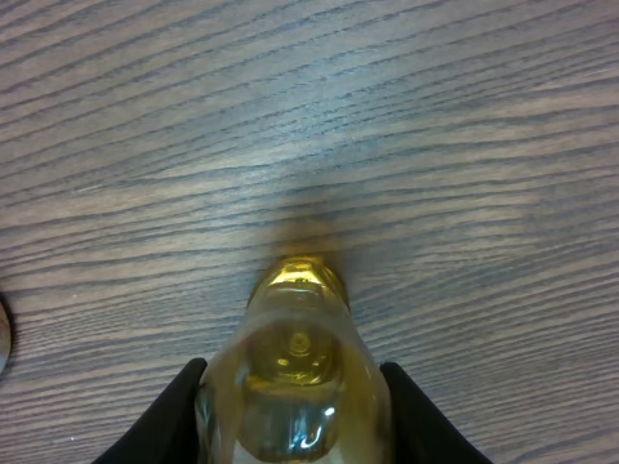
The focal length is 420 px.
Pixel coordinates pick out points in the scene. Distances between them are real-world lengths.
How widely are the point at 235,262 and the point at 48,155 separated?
0.328ft

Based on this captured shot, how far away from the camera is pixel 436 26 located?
0.18m

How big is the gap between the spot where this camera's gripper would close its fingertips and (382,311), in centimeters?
10.5

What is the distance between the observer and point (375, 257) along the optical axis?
0.19m

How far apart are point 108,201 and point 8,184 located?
0.05m

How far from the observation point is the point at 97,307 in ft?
0.65

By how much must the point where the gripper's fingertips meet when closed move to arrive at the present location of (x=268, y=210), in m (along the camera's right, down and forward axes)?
(-0.018, -0.044, 0.096)

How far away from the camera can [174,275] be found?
19.5cm

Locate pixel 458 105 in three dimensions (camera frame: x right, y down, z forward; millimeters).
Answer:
(66, -56, 184)

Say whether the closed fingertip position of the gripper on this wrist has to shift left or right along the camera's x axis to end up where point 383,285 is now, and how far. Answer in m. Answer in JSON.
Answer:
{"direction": "right", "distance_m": 0.035}

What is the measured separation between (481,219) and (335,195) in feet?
0.22

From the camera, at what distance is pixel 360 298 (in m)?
0.19

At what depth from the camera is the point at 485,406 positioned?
0.20m

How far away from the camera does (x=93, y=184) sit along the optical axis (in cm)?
19.3

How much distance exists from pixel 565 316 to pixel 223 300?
6.23 inches

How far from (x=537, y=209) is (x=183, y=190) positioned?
0.526ft

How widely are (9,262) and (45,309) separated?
28 millimetres

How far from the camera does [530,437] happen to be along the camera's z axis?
198mm

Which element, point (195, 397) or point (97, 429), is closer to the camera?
point (195, 397)

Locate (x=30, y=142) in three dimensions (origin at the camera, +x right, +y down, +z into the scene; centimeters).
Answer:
(-13.0, -4.2, 19.2)

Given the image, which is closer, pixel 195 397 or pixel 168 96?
pixel 195 397

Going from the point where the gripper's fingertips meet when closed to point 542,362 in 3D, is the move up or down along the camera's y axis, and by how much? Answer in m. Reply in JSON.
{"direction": "down", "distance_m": 0.027}

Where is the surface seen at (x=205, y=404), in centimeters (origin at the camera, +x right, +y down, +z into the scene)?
(-1.9, 3.1, 7.6)

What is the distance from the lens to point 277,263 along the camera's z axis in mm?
193
